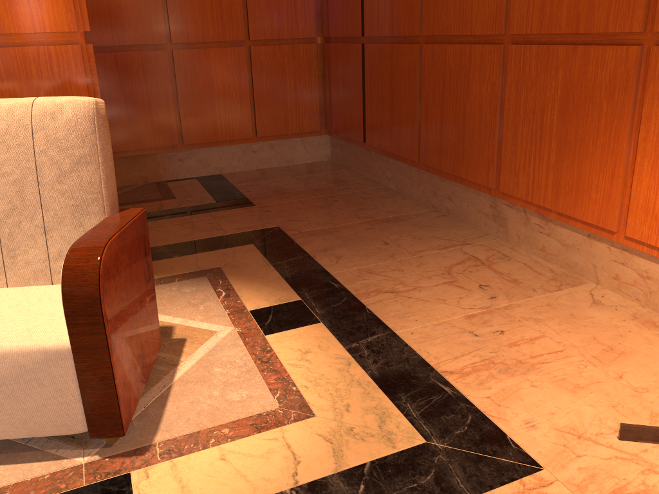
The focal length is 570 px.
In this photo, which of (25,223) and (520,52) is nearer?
(25,223)

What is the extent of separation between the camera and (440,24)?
3.32m

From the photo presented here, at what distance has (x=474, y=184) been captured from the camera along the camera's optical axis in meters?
3.29

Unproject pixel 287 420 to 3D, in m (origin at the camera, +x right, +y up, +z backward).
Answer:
(-0.13, -0.61, -1.76)

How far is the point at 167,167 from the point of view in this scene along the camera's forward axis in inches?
187

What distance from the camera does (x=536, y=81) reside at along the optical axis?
8.82 feet

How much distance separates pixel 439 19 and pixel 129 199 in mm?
2539

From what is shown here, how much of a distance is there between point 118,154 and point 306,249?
221cm

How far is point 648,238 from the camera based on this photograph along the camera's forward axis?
226 centimetres

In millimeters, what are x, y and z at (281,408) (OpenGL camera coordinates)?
(-153, -590, -1821)

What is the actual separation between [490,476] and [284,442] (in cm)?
58

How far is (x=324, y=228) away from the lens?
11.4ft

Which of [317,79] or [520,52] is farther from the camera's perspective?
[317,79]

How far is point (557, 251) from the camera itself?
2.80 metres

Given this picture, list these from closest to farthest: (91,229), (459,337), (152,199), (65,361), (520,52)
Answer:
1. (65,361)
2. (91,229)
3. (459,337)
4. (520,52)
5. (152,199)

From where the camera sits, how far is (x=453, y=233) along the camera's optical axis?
3.31m

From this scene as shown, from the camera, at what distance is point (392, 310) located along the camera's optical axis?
2.43 metres

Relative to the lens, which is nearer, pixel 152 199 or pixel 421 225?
pixel 421 225

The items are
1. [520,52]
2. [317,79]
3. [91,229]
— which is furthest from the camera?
[317,79]

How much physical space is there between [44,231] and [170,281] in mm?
988

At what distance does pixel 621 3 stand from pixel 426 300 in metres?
1.42

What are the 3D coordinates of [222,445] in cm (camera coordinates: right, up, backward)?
(-31, -65, -167)

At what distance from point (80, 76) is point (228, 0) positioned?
2.51 meters
